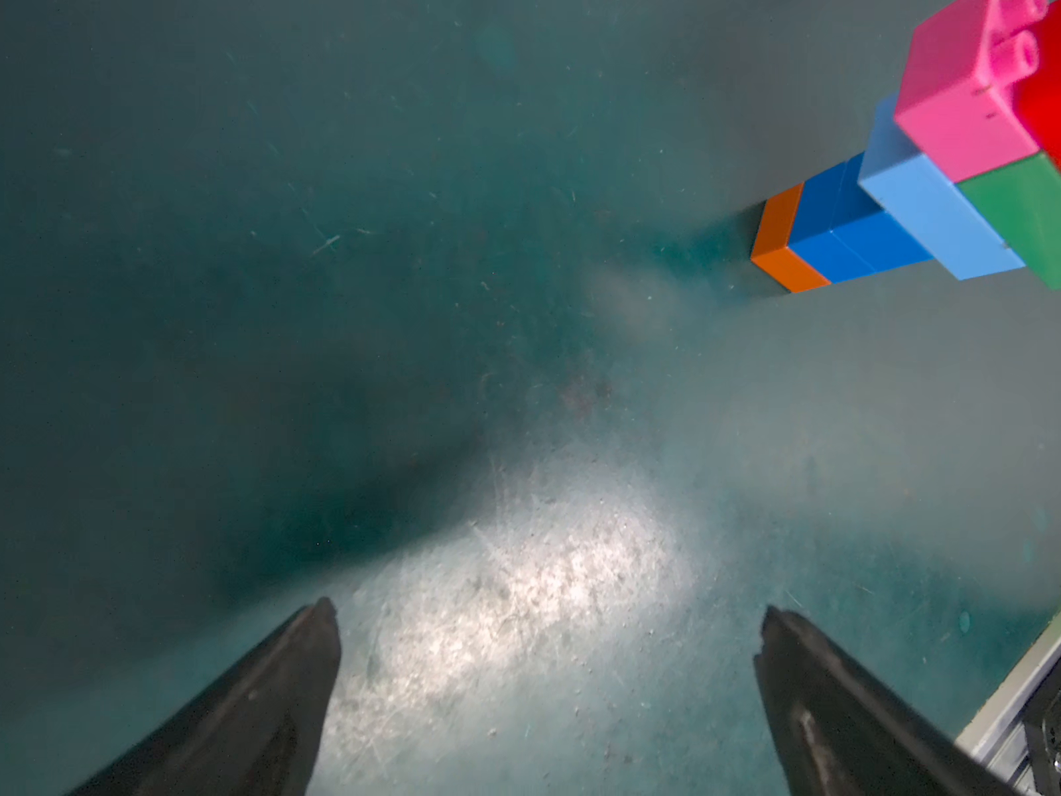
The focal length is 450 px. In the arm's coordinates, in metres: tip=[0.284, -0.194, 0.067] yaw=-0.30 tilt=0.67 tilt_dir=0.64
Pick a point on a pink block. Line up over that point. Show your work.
Pink block: pixel (974, 48)
Going straight down, the gripper lands at: (480, 562)
Error right in the image ~ 0.094 m
Error up in the image ~ 0.126 m
Image right, in the arm's axes = (cos(yaw), sin(yaw)) = (cos(-0.30), sin(-0.30)) = (0.955, -0.296)
Image up, in the arm's axes = (-sin(yaw), cos(yaw)) = (0.296, 0.955)
Move = error right * image right + error up * image up = 0.094 * (0.955, -0.296) + 0.126 * (0.296, 0.955) = (0.127, 0.093) m
Goal = tip + move = (0.284, -0.194) + (0.127, 0.093) = (0.411, -0.101) m
Length of the move = sqrt(0.127**2 + 0.093**2) = 0.157 m
Lined up to begin with (within 0.02 m)? 0.157 >= 0.02, so no
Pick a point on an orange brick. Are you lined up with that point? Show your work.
Orange brick: pixel (775, 258)
Going straight down, the gripper lands at: (480, 562)
Error right in the image ~ 0.126 m
Error up in the image ~ 0.107 m
Image right, in the arm's axes = (cos(yaw), sin(yaw)) = (cos(-0.30), sin(-0.30)) = (0.955, -0.296)
Image up, in the arm's axes = (-sin(yaw), cos(yaw)) = (0.296, 0.955)
Move = error right * image right + error up * image up = 0.126 * (0.955, -0.296) + 0.107 * (0.296, 0.955) = (0.152, 0.065) m
Goal = tip + move = (0.284, -0.194) + (0.152, 0.065) = (0.436, -0.129) m
Length of the move = sqrt(0.152**2 + 0.065**2) = 0.165 m
Lined up (within 0.02 m)? 0.165 >= 0.02, so no
